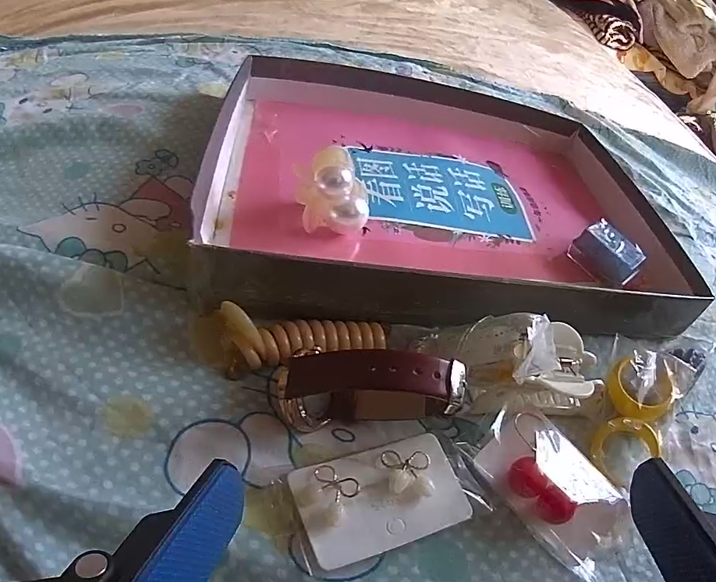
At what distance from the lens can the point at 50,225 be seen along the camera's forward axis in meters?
0.219

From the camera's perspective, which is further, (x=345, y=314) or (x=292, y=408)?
(x=345, y=314)

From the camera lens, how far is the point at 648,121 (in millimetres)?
641

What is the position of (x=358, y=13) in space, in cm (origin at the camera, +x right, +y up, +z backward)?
(-1.4, 40.0, -61.4)

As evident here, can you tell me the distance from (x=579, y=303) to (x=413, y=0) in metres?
0.768

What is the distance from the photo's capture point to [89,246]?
0.695 feet

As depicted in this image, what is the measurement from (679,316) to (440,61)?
0.418m

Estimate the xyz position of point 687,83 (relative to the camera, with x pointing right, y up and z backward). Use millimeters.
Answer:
(1203, 839, -1391)

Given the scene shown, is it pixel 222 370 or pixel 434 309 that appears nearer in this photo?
pixel 222 370

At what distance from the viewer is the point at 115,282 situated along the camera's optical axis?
198 mm

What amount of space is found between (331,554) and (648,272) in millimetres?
289

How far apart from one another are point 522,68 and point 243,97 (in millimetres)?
478

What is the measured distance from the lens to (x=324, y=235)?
25.5 centimetres

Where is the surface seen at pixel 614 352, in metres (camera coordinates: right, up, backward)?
(0.150, -0.034, -0.253)

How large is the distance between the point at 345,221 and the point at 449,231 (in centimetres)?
7.0

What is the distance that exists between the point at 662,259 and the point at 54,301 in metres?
0.369

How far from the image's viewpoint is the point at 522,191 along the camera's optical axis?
0.335 meters

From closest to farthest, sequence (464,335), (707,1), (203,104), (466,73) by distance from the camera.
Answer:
(464,335)
(203,104)
(466,73)
(707,1)

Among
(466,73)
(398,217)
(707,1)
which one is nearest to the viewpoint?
(398,217)

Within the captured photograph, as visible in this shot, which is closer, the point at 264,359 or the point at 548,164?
the point at 264,359

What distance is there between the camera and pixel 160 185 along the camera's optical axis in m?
0.265

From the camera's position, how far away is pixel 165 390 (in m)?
0.179

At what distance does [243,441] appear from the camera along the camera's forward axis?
6.92 inches
